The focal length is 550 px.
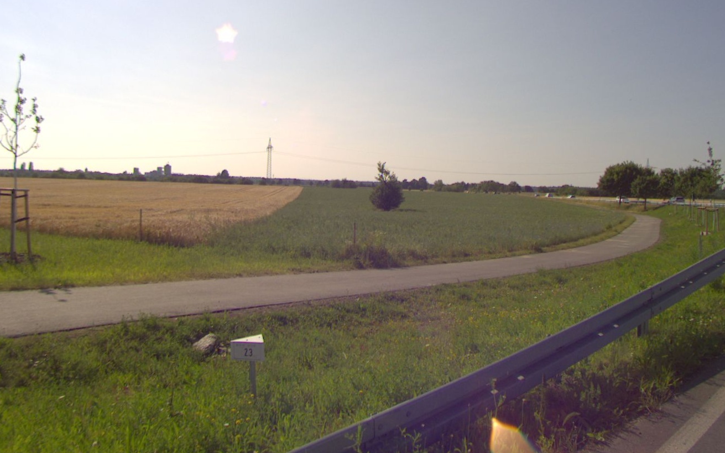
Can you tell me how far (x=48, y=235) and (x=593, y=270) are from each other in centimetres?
1921

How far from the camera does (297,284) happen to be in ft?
38.5

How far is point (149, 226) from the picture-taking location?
1917cm

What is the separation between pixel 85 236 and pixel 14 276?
10.2 m

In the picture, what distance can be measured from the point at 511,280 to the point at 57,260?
454 inches

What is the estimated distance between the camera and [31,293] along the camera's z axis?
903cm

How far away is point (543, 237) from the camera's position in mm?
30321

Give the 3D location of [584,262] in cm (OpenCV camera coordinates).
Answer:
(837, 126, 2152)

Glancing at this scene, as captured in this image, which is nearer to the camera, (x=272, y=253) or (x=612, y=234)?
(x=272, y=253)

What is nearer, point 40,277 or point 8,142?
point 40,277

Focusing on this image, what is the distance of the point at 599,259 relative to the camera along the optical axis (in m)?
22.9

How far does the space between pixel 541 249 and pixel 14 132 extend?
2224cm

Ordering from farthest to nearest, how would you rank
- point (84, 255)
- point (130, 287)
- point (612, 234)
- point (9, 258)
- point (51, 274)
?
point (612, 234)
point (84, 255)
point (9, 258)
point (51, 274)
point (130, 287)

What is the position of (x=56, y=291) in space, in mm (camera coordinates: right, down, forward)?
(-5345, 1106, 9343)

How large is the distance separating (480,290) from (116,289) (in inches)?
304

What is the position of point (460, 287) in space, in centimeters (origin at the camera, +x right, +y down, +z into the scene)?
(212, 127, 1221)

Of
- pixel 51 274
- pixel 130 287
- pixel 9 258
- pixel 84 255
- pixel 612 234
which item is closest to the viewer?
pixel 130 287

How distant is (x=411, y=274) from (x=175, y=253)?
7.28 m

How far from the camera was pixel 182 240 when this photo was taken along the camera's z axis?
61.9 feet

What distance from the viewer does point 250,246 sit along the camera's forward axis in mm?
18441

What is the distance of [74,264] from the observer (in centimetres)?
1323

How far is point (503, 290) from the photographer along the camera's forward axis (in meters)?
13.2

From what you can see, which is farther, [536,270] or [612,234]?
[612,234]
